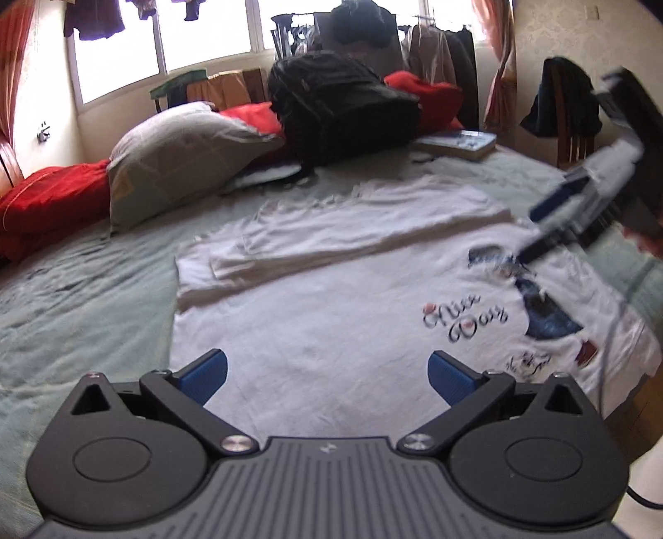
1. Is the distance from the camera to the bed at [83, 290] greater than the distance to the white shirt at [332, 324]? (Y/N)
Y
2. I'm wondering how far the bed at [83, 290] is from the spot at [178, 166]. Report lengths in centimetres. No need to be exact. Just the number.
36
3. Give me the range from the camera to the spot at [178, 166]. Report lengths in centimetres. No need to be exact. Just the number.
61
4. From the camera, how far is the spot at [247, 353] (centimetres)? No need to be exact. Just the number.
25
5. What's the camera's distance to the spot at [347, 253] (centimetres)? No need to be exact. Just the number.
35
